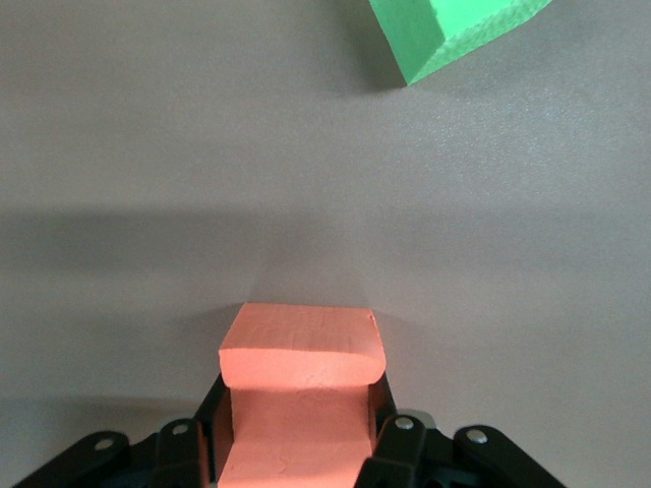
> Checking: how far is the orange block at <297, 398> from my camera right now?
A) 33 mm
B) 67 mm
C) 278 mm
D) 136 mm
D
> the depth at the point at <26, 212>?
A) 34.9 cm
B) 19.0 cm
B
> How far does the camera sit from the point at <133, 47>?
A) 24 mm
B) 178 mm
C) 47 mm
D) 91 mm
B
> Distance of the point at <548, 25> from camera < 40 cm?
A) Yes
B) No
A
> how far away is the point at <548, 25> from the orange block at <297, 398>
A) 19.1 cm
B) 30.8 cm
A
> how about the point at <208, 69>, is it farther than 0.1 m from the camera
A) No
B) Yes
B
